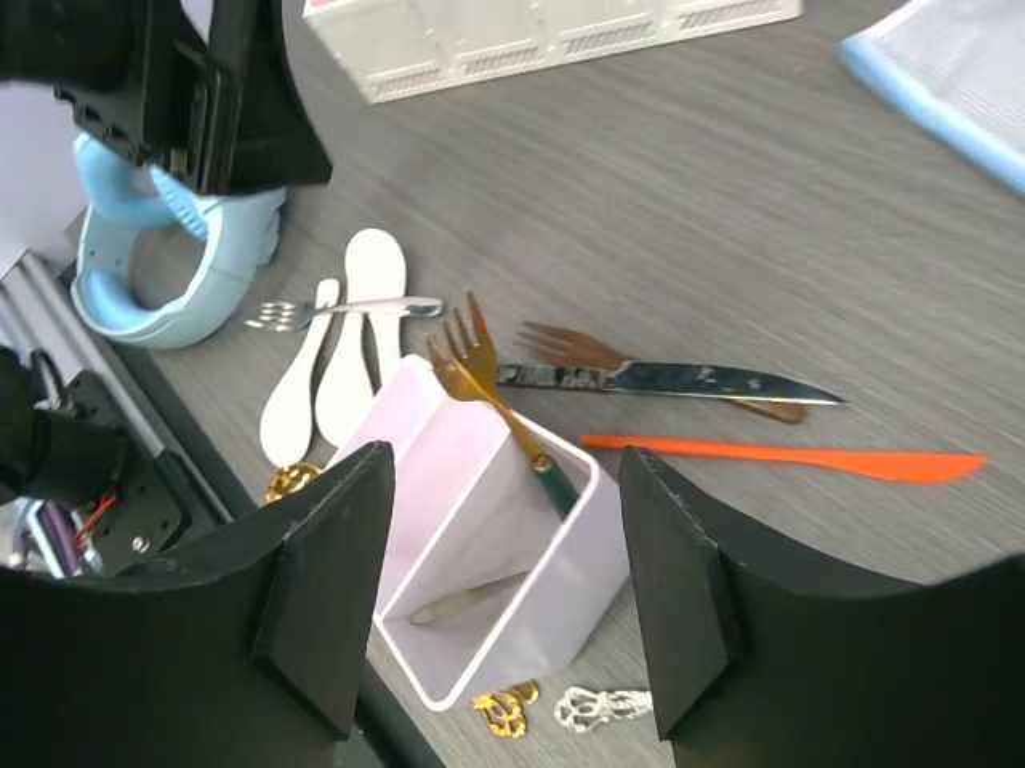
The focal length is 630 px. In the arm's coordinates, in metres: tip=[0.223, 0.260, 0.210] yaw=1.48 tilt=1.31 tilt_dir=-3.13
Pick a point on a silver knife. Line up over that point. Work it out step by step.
Silver knife: pixel (684, 380)
Where the gripper would land: (578, 511)
Error right in the picture ≈ 0.027 m
Error up in the picture ≈ 0.091 m
Picture right, in the arm's axes = (cos(yaw), sin(yaw)) = (cos(1.48), sin(1.48)) = (0.091, 0.996)
Picture up, in the arm's axes = (-sin(yaw), cos(yaw)) = (-0.996, 0.091)
Move = error right × picture right + error up × picture up = 0.027 × (0.091, 0.996) + 0.091 × (-0.996, 0.091) = (-0.088, 0.035) m
Target = tip + move = (0.223, 0.260) + (-0.088, 0.035) = (0.135, 0.295) m
Distance to move = √((-0.088)² + 0.035²) = 0.095 m
Lined up already (within 0.02 m)? 0.095 ≥ 0.02, so no
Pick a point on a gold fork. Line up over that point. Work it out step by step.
Gold fork: pixel (468, 376)
Where the gripper would land: (578, 511)
Error right in the picture ≈ -0.031 m
Error up in the picture ≈ 0.044 m
Picture right, in the arm's axes = (cos(yaw), sin(yaw)) = (cos(1.48), sin(1.48)) = (0.091, 0.996)
Picture up, in the arm's axes = (-sin(yaw), cos(yaw)) = (-0.996, 0.091)
Move = error right × picture right + error up × picture up = -0.031 × (0.091, 0.996) + 0.044 × (-0.996, 0.091) = (-0.047, -0.027) m
Target = tip + move = (0.223, 0.260) + (-0.047, -0.027) = (0.176, 0.233) m
Distance to move = √((-0.047)² + (-0.027)²) = 0.054 m
Lined up already (within 0.02 m)? 0.054 ≥ 0.02, so no
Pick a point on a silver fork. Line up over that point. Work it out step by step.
Silver fork: pixel (279, 316)
Where the gripper would land: (578, 511)
Error right in the picture ≈ -0.261 m
Error up in the picture ≈ 0.191 m
Picture right, in the arm's axes = (cos(yaw), sin(yaw)) = (cos(1.48), sin(1.48)) = (0.091, 0.996)
Picture up, in the arm's axes = (-sin(yaw), cos(yaw)) = (-0.996, 0.091)
Move = error right × picture right + error up × picture up = -0.261 × (0.091, 0.996) + 0.191 × (-0.996, 0.091) = (-0.214, -0.243) m
Target = tip + move = (0.223, 0.260) + (-0.214, -0.243) = (0.009, 0.017) m
Distance to move = √((-0.214)² + (-0.243)²) = 0.324 m
Lined up already (within 0.02 m)? 0.324 ≥ 0.02, so no
